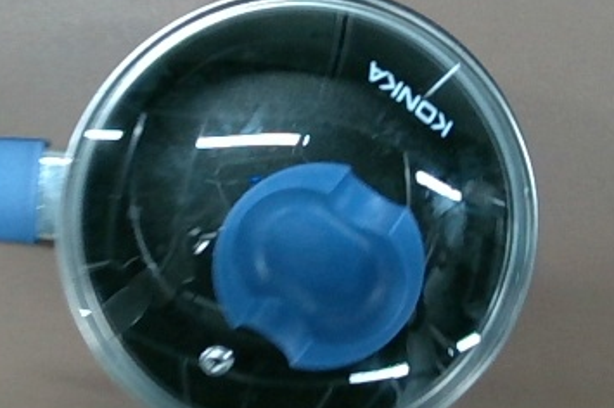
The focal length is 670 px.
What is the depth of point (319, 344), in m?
0.198
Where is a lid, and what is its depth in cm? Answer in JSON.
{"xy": [307, 267], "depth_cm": 19.1}
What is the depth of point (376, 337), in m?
0.199
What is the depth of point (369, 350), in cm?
20.0
